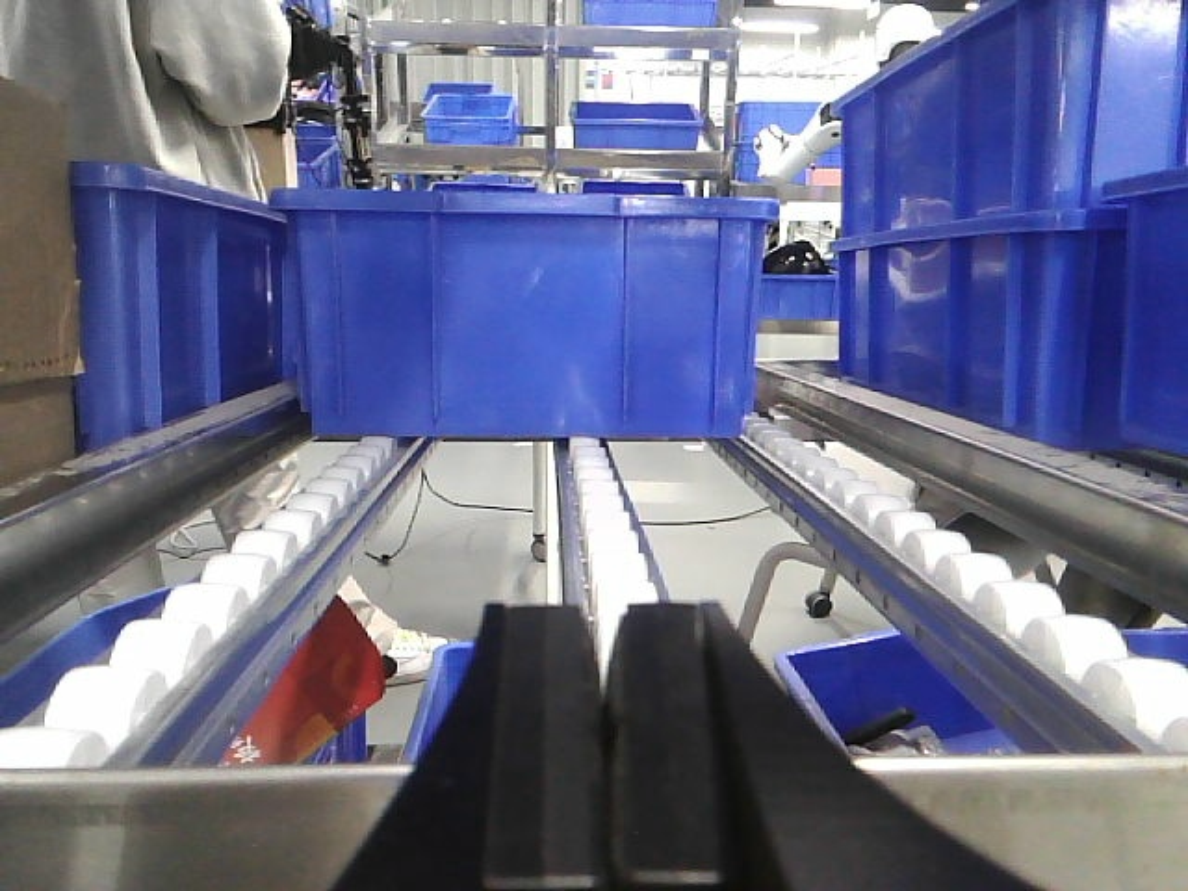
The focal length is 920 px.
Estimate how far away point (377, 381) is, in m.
0.67
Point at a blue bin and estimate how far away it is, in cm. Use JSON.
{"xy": [476, 314], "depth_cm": 64.9}
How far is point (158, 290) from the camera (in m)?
0.57
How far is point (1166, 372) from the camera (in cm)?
56.0
